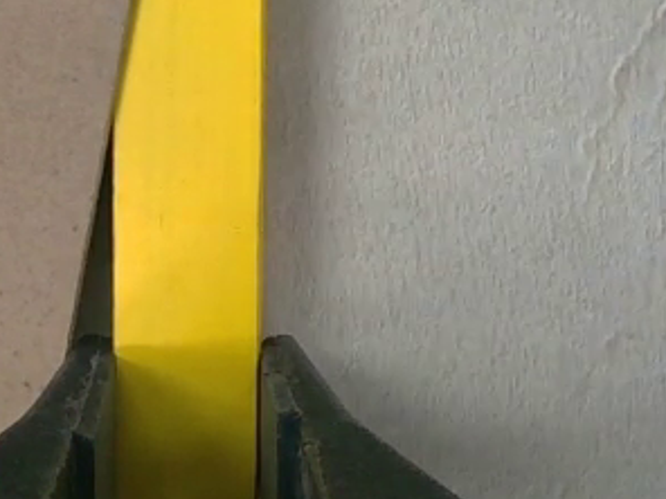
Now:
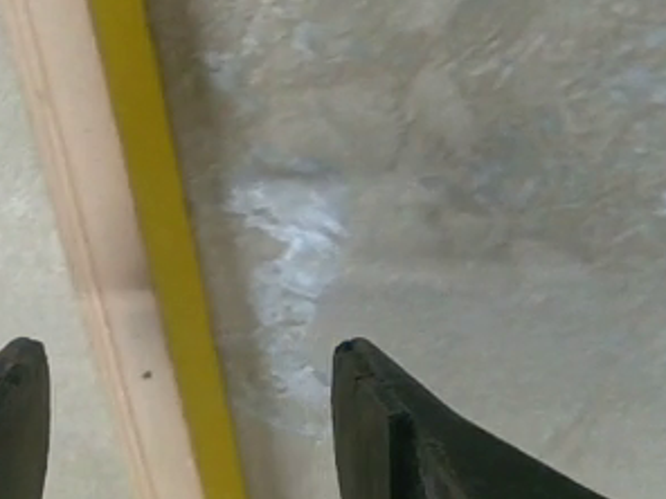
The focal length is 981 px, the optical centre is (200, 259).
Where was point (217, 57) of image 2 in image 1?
out of view
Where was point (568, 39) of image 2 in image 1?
out of view
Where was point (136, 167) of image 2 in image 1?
out of view
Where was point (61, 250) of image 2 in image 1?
out of view
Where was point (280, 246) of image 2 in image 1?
out of view
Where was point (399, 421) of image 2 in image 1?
on the gripper
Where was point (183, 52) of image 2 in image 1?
out of view
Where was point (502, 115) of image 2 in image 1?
out of view
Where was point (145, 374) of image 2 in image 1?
out of view
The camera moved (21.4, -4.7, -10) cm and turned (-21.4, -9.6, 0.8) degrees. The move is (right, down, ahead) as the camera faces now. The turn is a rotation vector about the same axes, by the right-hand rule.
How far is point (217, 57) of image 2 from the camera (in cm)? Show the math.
Match in image 1: out of view, so can't triangulate
Depth by eye ≈ 15.9 cm
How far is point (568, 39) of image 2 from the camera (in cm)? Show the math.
Match in image 1: out of view, so can't triangulate
Depth by eye ≈ 14.0 cm
